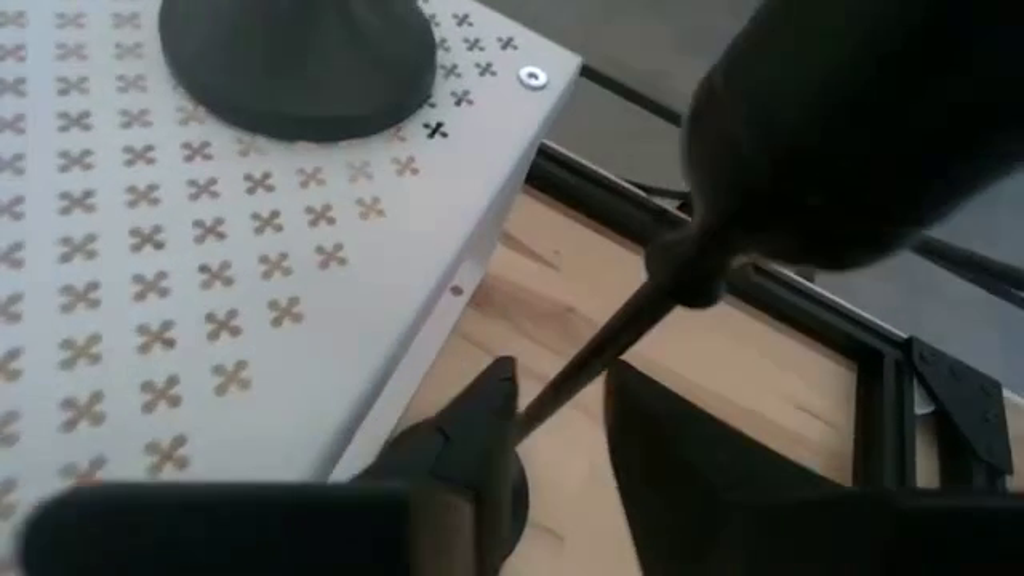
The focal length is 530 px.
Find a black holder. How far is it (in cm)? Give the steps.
Location: (311, 71)
Opposite edges: (172, 70), (434, 70)
Size in the image = 434 - 172 = 262 px
Real size ≈ 6.4 cm
Depth = focal length * real size / size in the image = 530 * 6.4 / 262 = 12.9 cm
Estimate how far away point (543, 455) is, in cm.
24.4
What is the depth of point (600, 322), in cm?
28.8
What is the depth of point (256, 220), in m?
0.114
